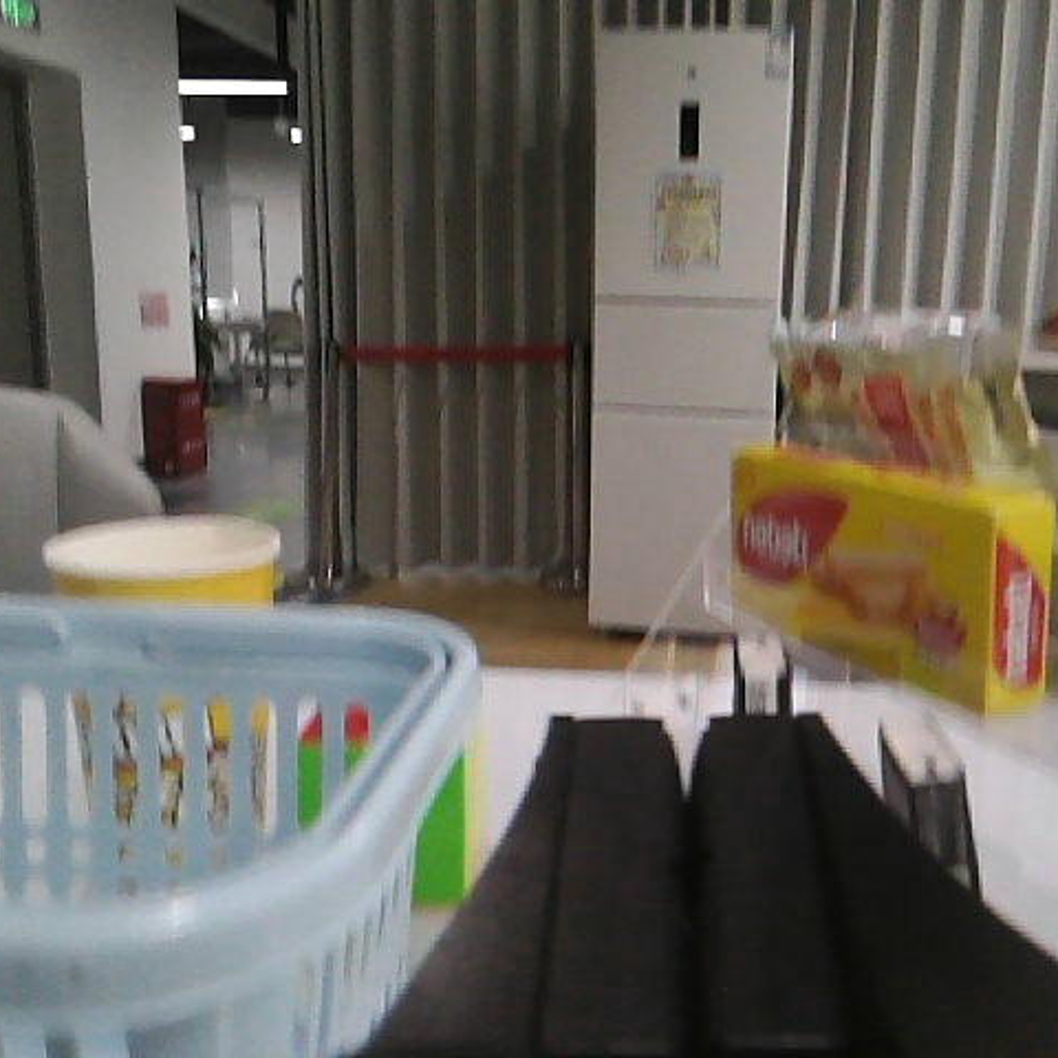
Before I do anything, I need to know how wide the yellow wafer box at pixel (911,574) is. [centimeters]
Maybe 9.7 cm.
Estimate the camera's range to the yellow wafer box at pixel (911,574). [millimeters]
It's roughly 491 mm from the lens.
